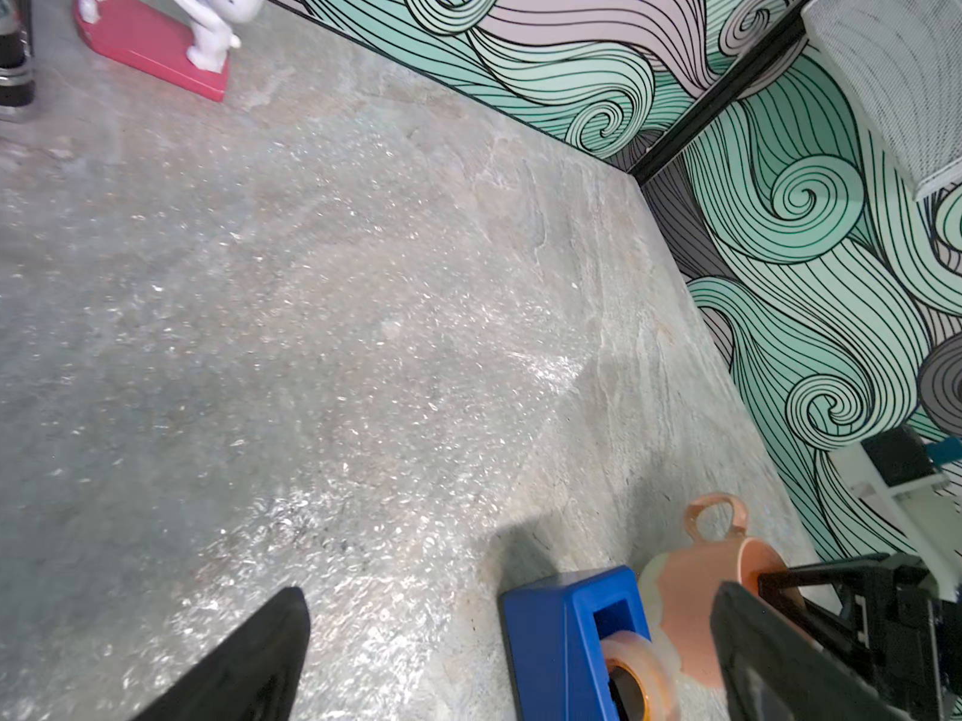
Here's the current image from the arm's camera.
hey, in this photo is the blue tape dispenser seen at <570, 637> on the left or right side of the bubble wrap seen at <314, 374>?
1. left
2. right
2.
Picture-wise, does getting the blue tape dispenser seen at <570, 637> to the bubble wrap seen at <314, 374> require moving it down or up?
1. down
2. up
2.
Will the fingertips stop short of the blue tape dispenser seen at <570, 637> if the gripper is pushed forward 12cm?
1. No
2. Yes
1.
